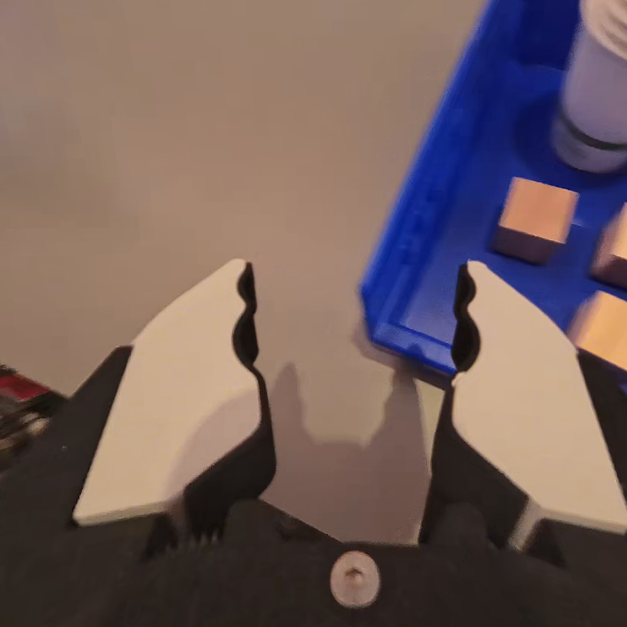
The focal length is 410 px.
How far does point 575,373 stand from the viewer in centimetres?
8.0

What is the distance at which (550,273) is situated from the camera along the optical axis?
0.915 ft

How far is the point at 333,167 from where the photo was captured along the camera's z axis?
1.130 ft

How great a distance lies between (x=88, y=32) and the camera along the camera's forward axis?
449 millimetres

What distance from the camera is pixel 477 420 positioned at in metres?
0.07

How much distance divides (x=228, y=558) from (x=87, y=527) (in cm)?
2.3

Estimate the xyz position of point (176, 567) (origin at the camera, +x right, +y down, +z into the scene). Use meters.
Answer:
(-0.016, 0.030, 0.054)

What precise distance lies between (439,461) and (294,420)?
0.753 feet

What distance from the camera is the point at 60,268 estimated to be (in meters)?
0.38

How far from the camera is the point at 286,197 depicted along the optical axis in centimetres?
34.7

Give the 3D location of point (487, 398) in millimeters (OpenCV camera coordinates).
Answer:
(34, 16, 76)

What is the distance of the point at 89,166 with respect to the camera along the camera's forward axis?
15.75 inches

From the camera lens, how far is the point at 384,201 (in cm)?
32.5

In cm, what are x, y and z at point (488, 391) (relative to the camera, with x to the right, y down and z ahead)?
(3.5, 1.5, 7.8)
